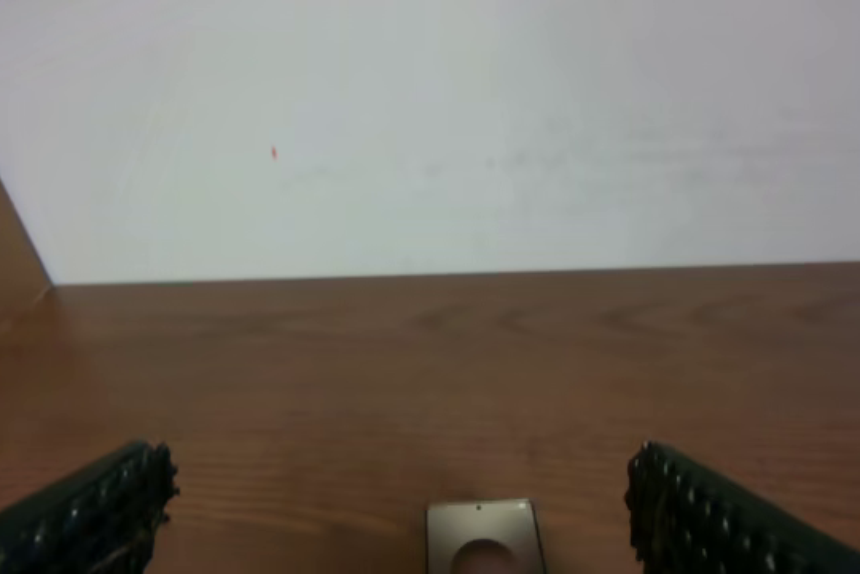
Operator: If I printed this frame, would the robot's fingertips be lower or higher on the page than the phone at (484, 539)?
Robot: higher
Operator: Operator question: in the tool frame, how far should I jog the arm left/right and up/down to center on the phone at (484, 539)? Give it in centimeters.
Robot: right by 5.7 centimeters, then down by 23.4 centimeters
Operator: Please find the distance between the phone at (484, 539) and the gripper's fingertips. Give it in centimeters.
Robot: 29.3 centimeters
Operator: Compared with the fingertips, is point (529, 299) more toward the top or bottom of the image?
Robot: top
